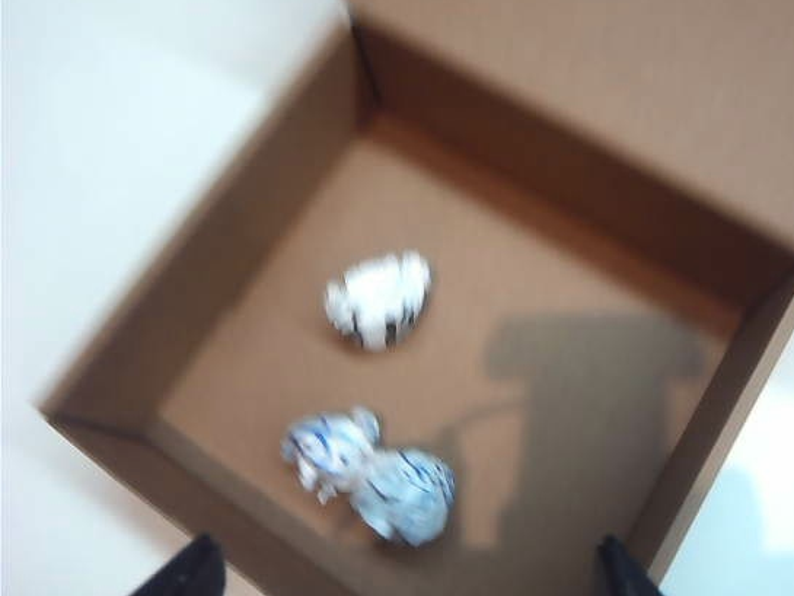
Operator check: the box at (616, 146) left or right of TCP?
Right.
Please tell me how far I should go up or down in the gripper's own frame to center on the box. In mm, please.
5mm up.
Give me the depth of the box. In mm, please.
240mm.
